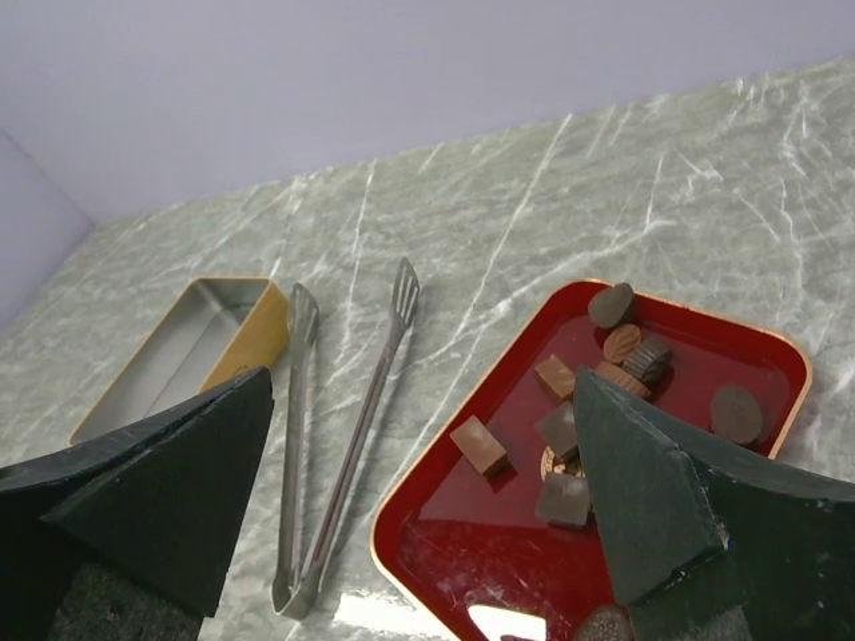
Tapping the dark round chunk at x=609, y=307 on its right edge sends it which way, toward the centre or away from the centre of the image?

toward the centre

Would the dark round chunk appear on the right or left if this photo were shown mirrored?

left

